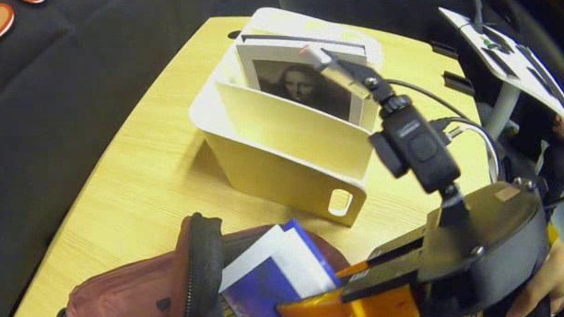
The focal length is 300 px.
Answer this for the image: the surface at (78, 158) closer to the camera than the surface at (10, 133)?
Answer:
No.
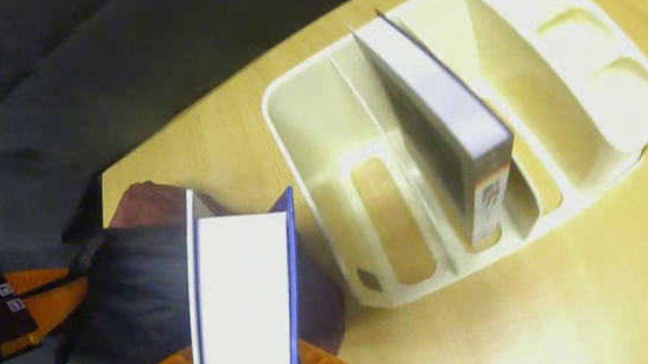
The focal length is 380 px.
Answer this for the image: the surface at (119, 270) closer to the camera than the surface at (448, 212)?
Answer:
Yes.
